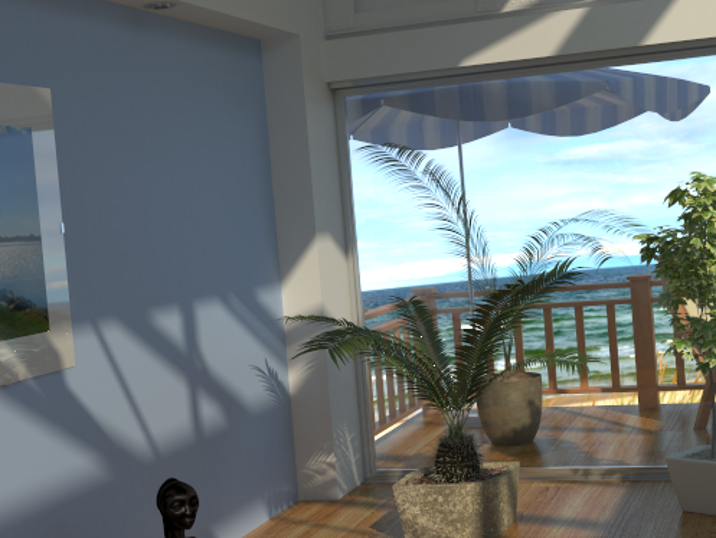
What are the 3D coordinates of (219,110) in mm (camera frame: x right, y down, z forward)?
(-602, -690, 5566)

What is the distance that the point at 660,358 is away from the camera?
5.96m

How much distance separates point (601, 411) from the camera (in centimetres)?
606

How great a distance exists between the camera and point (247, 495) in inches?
220

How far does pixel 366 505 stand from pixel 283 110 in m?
1.89

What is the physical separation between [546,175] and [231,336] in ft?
5.61

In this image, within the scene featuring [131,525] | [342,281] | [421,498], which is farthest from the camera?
[342,281]

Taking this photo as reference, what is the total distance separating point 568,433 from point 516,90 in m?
1.66

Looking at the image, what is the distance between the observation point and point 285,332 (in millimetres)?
6104

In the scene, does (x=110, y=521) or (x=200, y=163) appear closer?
(x=110, y=521)

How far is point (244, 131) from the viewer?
228 inches

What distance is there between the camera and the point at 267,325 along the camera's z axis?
5.91m

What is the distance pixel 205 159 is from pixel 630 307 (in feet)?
6.93

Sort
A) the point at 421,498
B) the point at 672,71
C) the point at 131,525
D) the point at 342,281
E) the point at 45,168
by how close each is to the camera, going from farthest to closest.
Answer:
1. the point at 342,281
2. the point at 672,71
3. the point at 421,498
4. the point at 131,525
5. the point at 45,168

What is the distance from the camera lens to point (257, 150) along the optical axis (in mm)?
5925

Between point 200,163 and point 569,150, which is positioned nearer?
point 200,163

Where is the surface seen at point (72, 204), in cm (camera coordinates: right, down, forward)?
(-98, -22, 439)

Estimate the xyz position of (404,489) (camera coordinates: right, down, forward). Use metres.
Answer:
(0.19, 0.89, 5.15)

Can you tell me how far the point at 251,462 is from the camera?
565cm

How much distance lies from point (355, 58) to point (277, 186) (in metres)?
0.75

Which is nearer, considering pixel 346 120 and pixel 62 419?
pixel 62 419

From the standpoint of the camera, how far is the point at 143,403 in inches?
188

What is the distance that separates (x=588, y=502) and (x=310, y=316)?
1474 millimetres
